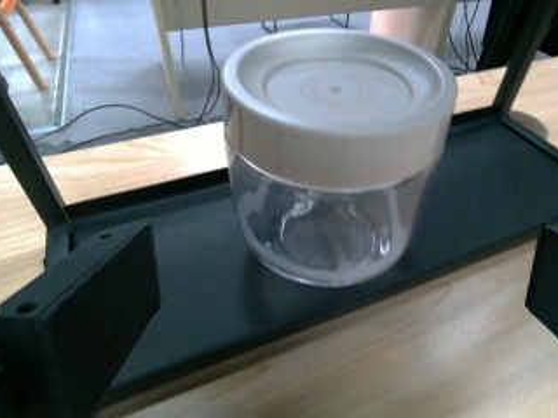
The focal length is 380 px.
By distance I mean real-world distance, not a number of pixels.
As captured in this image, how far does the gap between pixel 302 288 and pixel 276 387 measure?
0.148 ft

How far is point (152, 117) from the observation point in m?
1.533

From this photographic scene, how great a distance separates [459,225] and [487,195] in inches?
1.35

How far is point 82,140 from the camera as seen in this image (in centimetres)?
142.9

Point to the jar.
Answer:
[337,152]

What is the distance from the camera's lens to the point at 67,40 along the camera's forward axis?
206.9cm

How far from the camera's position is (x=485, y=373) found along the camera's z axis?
0.158m

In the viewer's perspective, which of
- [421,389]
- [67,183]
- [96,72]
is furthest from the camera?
[96,72]

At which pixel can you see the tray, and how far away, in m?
(496,178), 0.231 m

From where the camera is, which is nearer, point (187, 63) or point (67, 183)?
point (67, 183)

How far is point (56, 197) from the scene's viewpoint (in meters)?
0.194

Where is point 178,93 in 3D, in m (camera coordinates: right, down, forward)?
(-0.390, -0.456, 1.517)

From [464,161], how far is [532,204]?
0.050 metres

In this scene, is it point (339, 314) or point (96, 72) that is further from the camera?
point (96, 72)

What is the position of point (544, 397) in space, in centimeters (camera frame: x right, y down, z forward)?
(11.2, 8.0, 15.0)

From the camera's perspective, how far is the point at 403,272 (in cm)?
18.5

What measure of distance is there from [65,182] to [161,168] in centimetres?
5.9

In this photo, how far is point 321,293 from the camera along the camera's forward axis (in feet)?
0.586

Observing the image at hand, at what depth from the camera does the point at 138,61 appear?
1898mm
